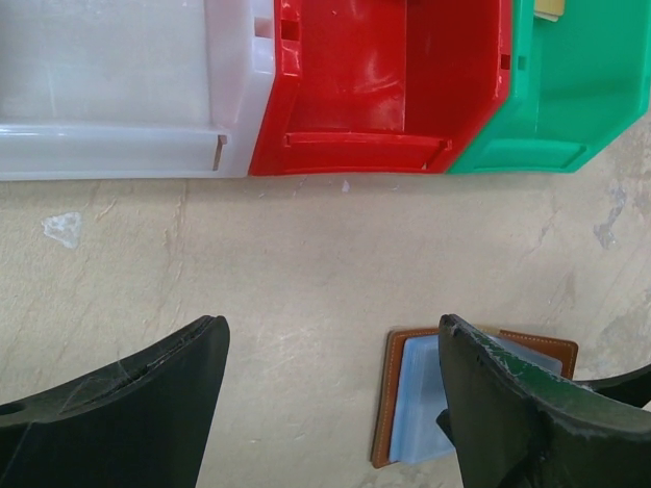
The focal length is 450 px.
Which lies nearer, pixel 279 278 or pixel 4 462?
pixel 4 462

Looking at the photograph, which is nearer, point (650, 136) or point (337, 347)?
point (337, 347)

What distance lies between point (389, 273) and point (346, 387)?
0.273 ft

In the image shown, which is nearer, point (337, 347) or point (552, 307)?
point (337, 347)

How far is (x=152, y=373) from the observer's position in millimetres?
95

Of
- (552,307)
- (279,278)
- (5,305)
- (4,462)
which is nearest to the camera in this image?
(4,462)

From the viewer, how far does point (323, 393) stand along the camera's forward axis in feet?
0.973

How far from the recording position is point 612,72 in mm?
278

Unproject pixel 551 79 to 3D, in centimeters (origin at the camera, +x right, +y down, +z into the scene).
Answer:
(16.6, -12.1, 31.8)

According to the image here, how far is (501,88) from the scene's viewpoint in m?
0.214

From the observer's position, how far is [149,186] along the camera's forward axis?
0.766ft

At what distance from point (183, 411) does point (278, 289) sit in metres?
0.162

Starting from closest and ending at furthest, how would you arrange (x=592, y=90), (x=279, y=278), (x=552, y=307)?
(x=279, y=278) → (x=592, y=90) → (x=552, y=307)

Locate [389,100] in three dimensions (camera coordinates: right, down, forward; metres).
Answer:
(0.040, -0.090, 0.279)

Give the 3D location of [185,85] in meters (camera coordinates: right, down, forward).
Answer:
(-0.070, -0.080, 0.232)

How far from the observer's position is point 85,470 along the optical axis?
0.071 m

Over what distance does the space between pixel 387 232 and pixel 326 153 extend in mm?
92

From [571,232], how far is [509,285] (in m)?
0.080

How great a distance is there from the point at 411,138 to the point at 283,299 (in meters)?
0.120

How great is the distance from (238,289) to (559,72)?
27.0 centimetres

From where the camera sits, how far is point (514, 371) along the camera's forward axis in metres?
0.091

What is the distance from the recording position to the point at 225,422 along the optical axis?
0.271 m

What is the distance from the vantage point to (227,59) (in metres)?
0.201
